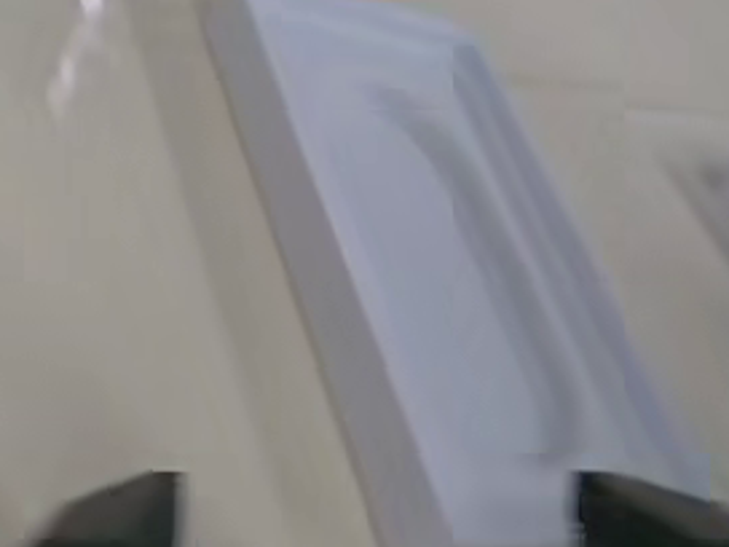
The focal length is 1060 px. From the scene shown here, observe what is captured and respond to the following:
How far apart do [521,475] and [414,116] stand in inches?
4.56

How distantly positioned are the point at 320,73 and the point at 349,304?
8.5cm

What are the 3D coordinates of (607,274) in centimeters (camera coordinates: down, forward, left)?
(0.1, 31.4, -7.0)

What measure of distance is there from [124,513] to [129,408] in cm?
10.2

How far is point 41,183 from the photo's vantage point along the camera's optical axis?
0.207m

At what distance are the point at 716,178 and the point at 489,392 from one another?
20.9cm

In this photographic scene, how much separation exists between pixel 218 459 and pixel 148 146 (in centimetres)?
7.8

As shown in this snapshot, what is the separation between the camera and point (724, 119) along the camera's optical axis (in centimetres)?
46.6

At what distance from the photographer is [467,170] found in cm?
30.9

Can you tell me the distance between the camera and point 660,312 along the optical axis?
1.072ft

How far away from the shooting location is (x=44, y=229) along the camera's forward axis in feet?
0.657

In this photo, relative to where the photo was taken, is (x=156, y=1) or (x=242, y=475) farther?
(x=156, y=1)

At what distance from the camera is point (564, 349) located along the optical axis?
28.1cm

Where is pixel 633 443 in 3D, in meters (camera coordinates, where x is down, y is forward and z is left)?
(0.044, 0.274, -0.069)

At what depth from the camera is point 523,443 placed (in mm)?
246

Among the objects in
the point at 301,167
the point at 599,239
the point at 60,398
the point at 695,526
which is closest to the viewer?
the point at 695,526

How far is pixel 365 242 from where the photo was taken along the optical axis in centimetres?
25.9

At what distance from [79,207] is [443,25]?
17.0 centimetres

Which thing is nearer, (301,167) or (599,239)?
(301,167)

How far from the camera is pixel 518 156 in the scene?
1.074 feet

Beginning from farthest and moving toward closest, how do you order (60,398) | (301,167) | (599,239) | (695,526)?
1. (599,239)
2. (301,167)
3. (60,398)
4. (695,526)

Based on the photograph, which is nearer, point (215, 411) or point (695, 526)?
point (695, 526)

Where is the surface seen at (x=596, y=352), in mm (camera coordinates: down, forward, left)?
(22, 291, -62)
